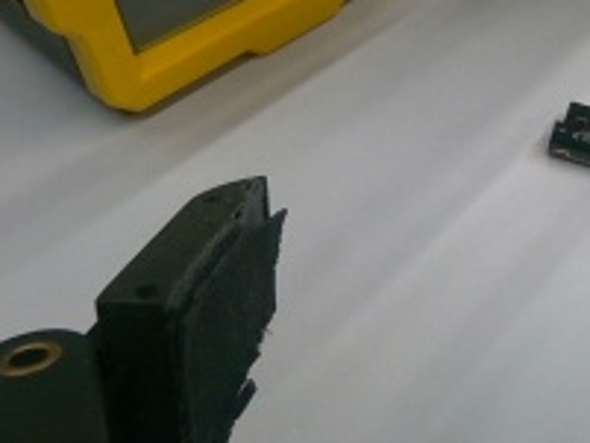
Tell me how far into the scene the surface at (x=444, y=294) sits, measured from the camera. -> 22.2 cm
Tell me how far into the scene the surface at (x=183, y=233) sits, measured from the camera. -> 8.4 cm
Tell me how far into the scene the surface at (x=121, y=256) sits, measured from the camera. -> 25.0 cm
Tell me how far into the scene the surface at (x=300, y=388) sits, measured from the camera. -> 20.9 cm
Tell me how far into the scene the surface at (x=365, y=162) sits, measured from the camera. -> 26.6 cm
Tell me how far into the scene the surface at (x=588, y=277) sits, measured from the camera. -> 21.8 cm
